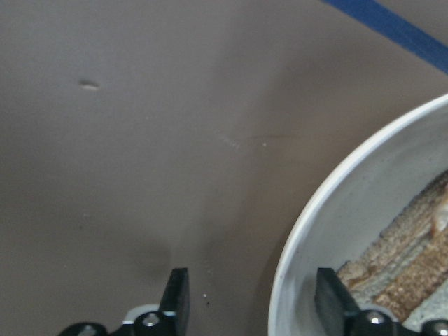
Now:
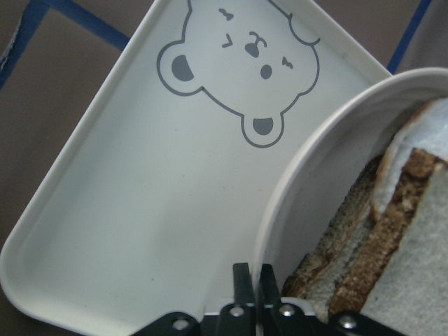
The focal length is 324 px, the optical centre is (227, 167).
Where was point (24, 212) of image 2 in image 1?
out of view
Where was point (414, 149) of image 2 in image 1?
out of view
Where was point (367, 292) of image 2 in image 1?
moved
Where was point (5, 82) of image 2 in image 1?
out of view
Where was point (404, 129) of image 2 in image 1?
out of view
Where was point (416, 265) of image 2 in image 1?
out of view
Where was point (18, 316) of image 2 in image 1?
out of view
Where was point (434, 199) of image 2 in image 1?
out of view
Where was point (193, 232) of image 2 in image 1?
out of view
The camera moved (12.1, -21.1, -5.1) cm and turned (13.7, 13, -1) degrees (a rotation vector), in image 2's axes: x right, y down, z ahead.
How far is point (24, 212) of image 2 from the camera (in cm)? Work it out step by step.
Match in image 1: out of view, so can't triangulate
Depth ≈ 18.0 cm
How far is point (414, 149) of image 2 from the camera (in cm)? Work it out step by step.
Match in image 1: out of view, so can't triangulate
Depth ≈ 15.0 cm
